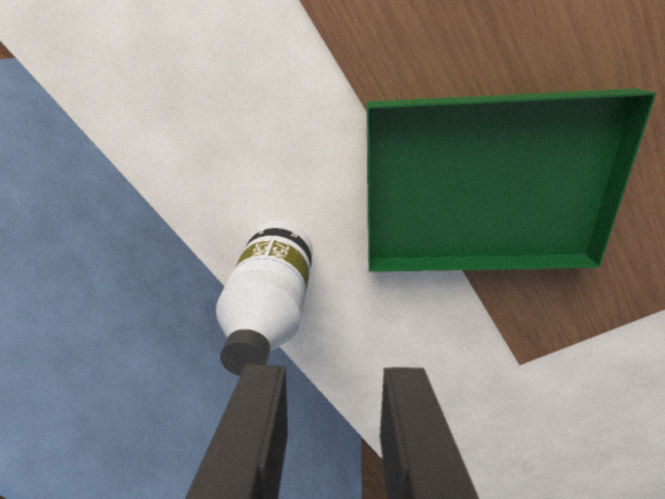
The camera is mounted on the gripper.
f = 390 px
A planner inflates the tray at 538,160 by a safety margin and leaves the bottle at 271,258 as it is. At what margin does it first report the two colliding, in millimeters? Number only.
52
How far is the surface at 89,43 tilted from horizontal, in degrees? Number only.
0
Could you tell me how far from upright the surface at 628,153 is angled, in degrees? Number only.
0
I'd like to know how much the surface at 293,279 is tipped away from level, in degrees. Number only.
90
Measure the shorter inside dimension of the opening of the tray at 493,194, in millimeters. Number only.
140
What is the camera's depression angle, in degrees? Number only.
61
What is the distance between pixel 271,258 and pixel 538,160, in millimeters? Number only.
230
